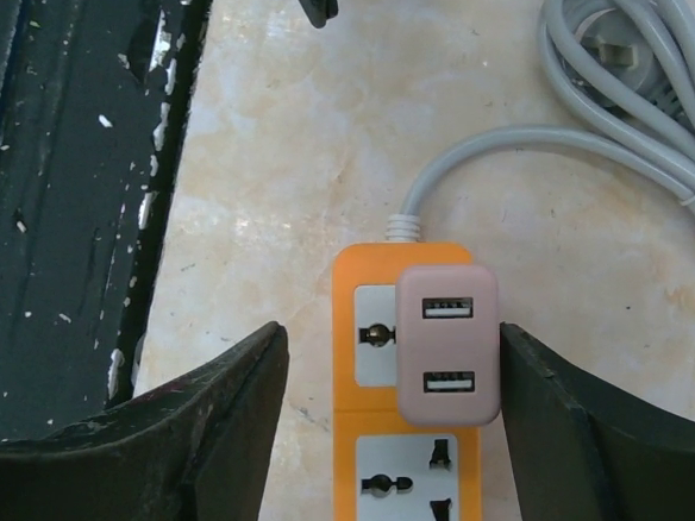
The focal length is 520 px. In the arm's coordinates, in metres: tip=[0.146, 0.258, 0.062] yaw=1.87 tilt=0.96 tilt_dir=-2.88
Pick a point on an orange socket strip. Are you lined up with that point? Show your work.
Orange socket strip: at (370, 264)
Where the gripper would land if lowered straight down: (393, 332)
Offset right in the image ≈ -0.007 m
Offset up in the image ≈ 0.021 m
Image right, in the arm's axes = (cos(yaw), sin(yaw)) = (cos(1.87), sin(1.87)) = (-0.295, 0.956)
Image up, in the arm's axes = (-sin(yaw), cos(yaw)) = (-0.956, -0.295)
Move = offset right * image right + offset up * image up = -0.007 * (-0.295, 0.956) + 0.021 * (-0.956, -0.295) = (-0.018, -0.013) m
New position = tip + move = (0.146, 0.258) + (-0.018, -0.013) = (0.128, 0.245) m
Distance to move = sqrt((-0.018)^2 + (-0.013)^2) = 0.022 m
Lined up (within 0.02 m)? 0.022 >= 0.02, so no
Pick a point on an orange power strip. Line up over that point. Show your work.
Orange power strip: at (426, 508)
Where the gripper would land if lowered straight down: (393, 332)
Offset right in the image ≈ 0.012 m
Offset up in the image ≈ -0.058 m
Image right, in the arm's axes = (cos(yaw), sin(yaw)) = (cos(1.87), sin(1.87)) = (-0.295, 0.956)
Image up, in the arm's axes = (-sin(yaw), cos(yaw)) = (-0.956, -0.295)
Move = offset right * image right + offset up * image up = 0.012 * (-0.295, 0.956) + (-0.058) * (-0.956, -0.295) = (0.052, 0.029) m
New position = tip + move = (0.146, 0.258) + (0.052, 0.029) = (0.198, 0.287) m
Distance to move = sqrt(0.052^2 + 0.029^2) = 0.060 m
Lined up to begin with (within 0.02 m)? 0.060 >= 0.02, so no
